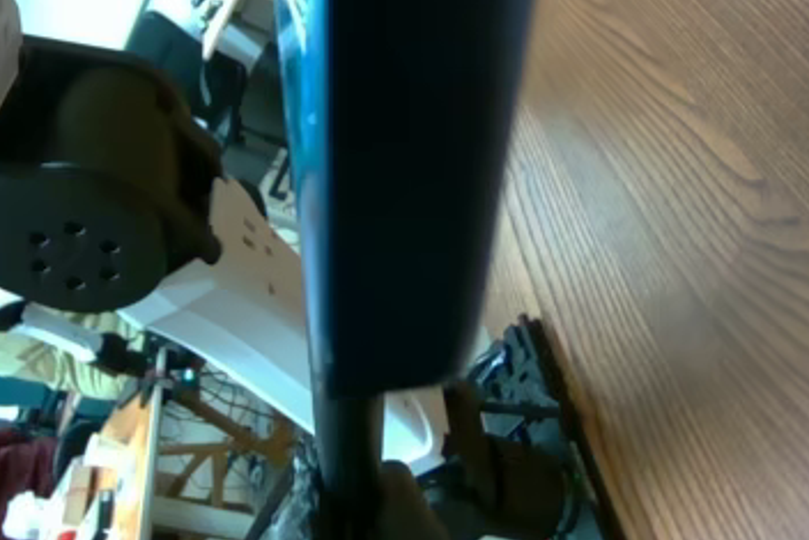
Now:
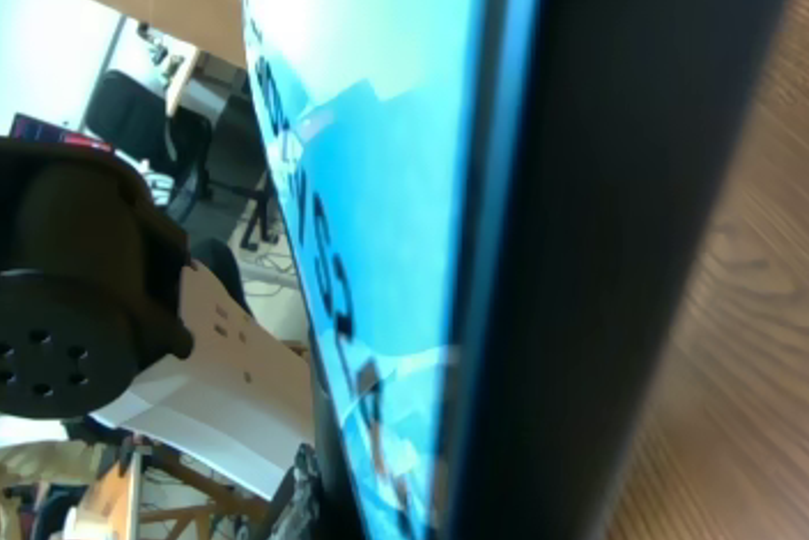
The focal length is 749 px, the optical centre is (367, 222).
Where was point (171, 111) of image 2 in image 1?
[207, 55]
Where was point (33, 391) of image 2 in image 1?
[66, 285]
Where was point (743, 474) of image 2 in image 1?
[755, 426]
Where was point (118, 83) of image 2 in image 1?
[156, 25]
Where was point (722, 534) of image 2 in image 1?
[729, 482]
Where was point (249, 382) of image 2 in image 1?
[273, 297]
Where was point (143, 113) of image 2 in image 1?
[180, 56]
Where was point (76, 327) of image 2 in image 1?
[111, 223]
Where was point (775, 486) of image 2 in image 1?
[786, 438]
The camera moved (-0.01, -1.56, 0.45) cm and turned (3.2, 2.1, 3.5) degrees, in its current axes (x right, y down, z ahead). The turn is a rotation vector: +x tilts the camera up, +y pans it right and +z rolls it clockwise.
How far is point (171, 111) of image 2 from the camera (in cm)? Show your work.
Match in image 1: (207, 55)
Lens distortion: small
Corrected for the turn = (207, 55) rotated by (-3.2, -2.1, -3.5) degrees = (171, 108)
Shift in y = 108 - 111 = -3 px, too small to triangulate
Estimated depth ≈ 320.6 cm
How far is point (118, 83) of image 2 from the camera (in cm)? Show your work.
Match in image 1: (156, 25)
Lens distortion: small
Corrected for the turn = (156, 25) rotated by (-3.2, -2.1, -3.5) degrees = (119, 81)
Shift in y = 81 - 83 = -2 px, too small to triangulate
Estimated depth ≈ 314.6 cm
